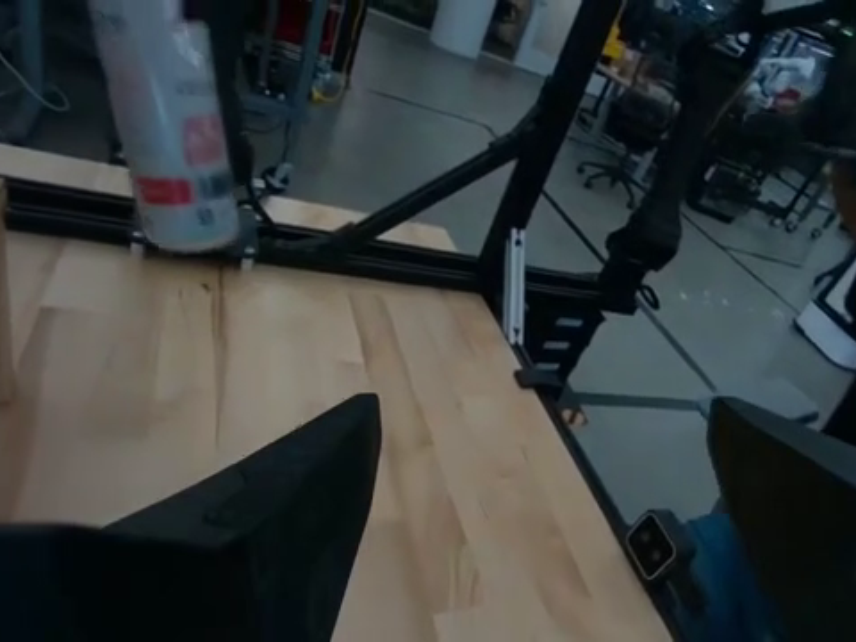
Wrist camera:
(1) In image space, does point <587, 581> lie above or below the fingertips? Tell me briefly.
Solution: Point <587, 581> appears below the fingertips in the 2D image.
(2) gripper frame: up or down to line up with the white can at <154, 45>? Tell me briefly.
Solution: Move up.
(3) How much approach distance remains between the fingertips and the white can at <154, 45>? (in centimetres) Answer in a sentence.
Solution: The fingertips would draw even with the white can at <154, 45> after a forward move of 25.4 cm.
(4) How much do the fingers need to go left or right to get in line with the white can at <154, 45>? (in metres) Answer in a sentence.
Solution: The off-center distance of the white can at <154, 45> from the gripper centerline is 0.206 m left.
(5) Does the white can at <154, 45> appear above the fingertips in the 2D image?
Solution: Yes.
